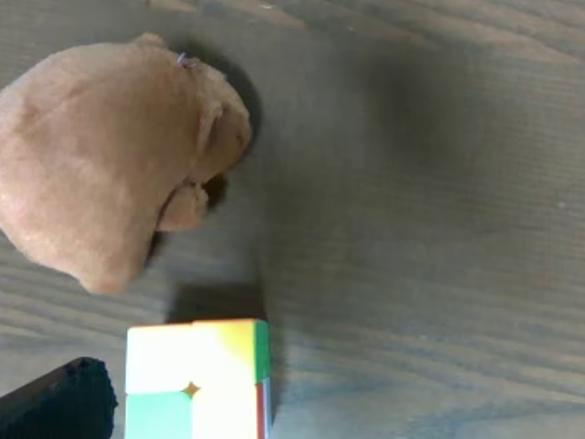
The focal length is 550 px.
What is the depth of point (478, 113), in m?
0.295
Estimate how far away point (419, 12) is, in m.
0.308
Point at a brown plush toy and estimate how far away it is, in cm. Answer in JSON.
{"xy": [91, 151], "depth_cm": 19.4}
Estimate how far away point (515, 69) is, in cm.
30.3
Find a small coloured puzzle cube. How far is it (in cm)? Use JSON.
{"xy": [198, 386], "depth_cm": 20.5}
